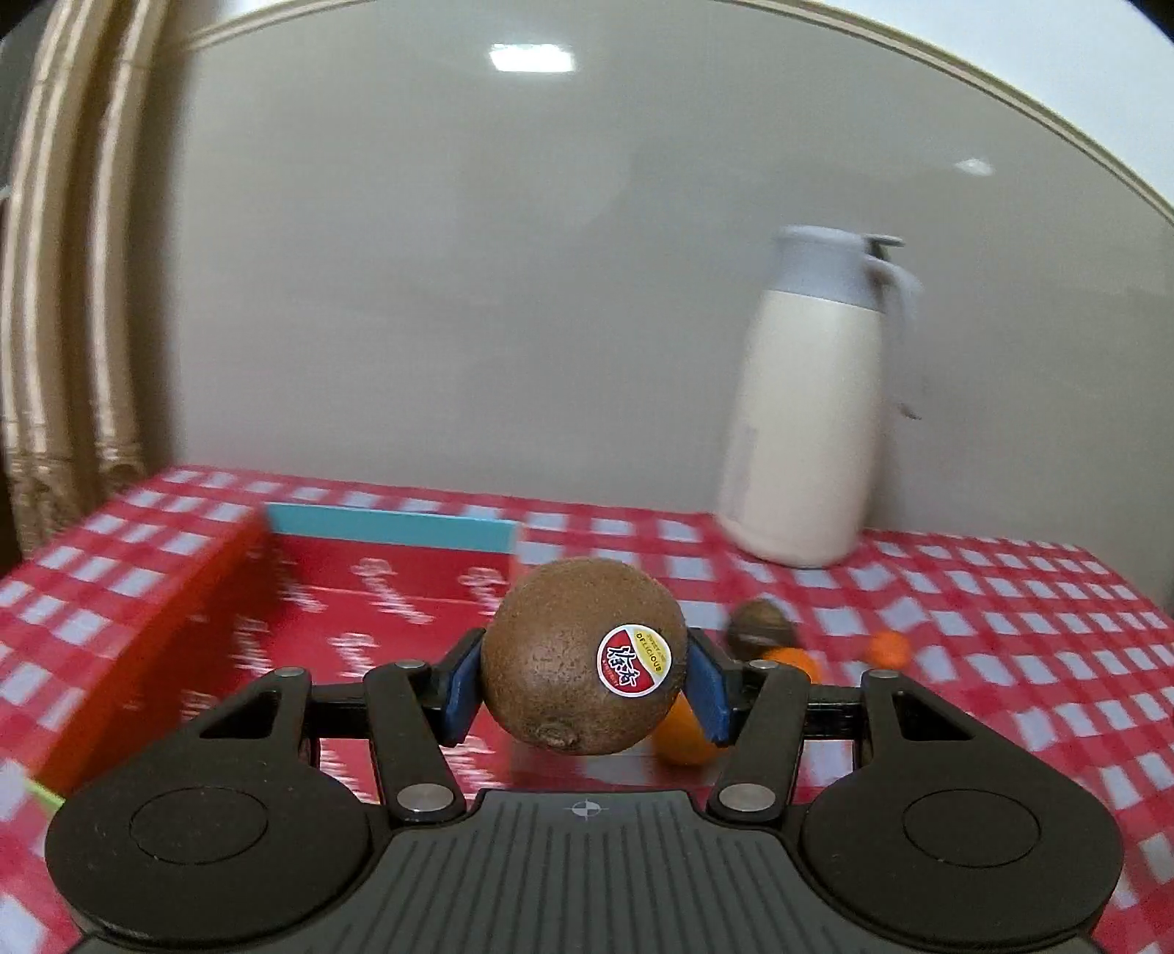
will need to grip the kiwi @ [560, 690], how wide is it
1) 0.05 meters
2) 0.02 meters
1) 0.05 meters
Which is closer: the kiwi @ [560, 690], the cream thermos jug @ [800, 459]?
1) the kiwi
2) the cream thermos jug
1) the kiwi
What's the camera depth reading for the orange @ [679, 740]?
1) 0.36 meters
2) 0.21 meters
2) 0.21 meters
